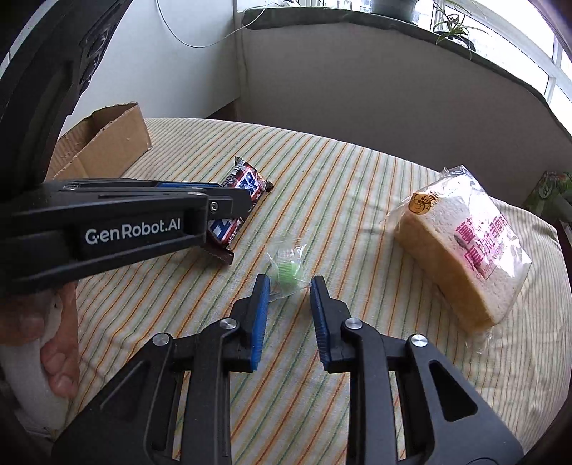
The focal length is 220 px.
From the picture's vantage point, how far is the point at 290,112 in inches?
24.83

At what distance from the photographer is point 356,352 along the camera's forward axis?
0.211ft

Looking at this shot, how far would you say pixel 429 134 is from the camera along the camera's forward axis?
1.582ft

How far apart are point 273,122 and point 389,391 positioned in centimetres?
75.6

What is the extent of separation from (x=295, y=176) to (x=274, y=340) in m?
0.131

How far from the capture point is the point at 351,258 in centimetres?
13.8

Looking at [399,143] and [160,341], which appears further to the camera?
[399,143]

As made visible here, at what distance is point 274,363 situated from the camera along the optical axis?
10.0 cm

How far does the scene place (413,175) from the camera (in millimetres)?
191

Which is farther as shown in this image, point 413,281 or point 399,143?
point 399,143

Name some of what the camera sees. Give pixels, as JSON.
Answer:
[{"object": "clear wrapper", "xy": [288, 270]}]

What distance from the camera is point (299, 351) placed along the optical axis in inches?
4.09

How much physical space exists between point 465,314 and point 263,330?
12.5 cm

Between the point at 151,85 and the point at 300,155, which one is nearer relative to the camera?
the point at 300,155

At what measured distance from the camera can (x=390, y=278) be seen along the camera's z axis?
129mm

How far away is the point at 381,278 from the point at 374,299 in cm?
1.6

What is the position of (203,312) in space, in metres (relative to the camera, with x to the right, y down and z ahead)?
(-0.049, 0.050, 0.116)

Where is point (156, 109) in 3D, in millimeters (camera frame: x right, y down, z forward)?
(-300, -267, 387)
